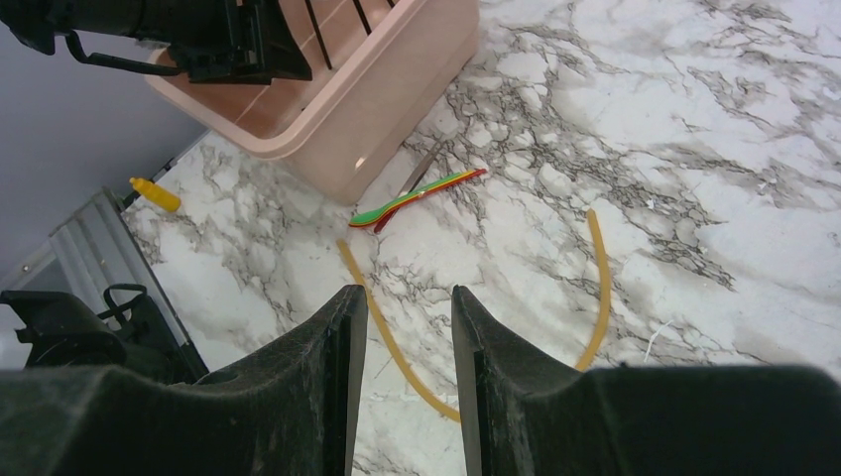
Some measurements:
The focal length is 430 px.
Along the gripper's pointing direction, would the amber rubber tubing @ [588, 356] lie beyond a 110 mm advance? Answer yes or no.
no
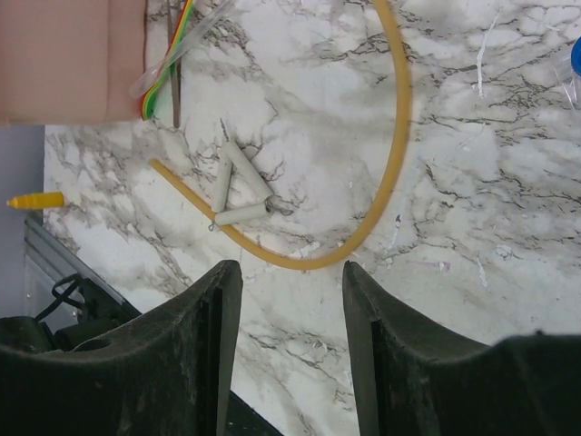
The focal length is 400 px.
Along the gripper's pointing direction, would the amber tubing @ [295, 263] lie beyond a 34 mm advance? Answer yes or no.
yes
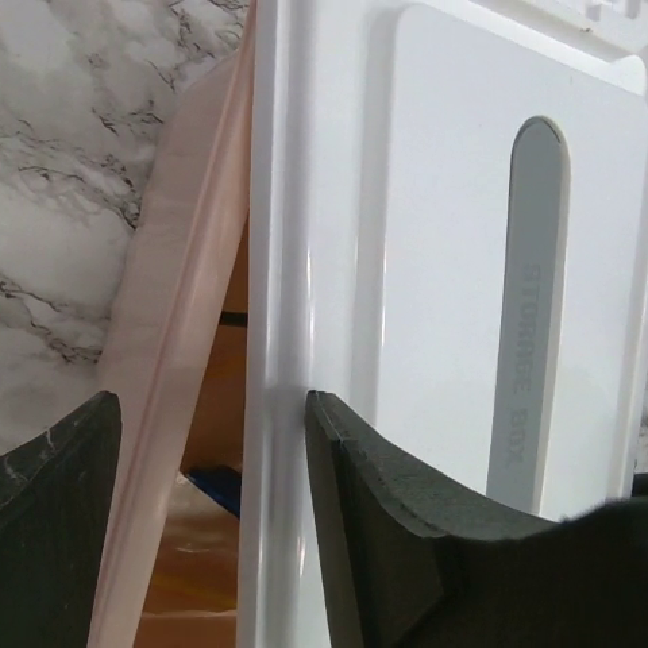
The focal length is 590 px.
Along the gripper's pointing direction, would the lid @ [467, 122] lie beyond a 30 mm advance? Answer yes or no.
yes
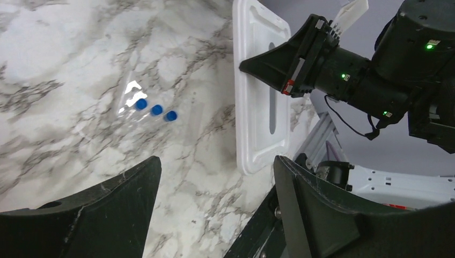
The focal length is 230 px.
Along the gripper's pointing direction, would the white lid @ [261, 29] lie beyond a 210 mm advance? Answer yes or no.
yes
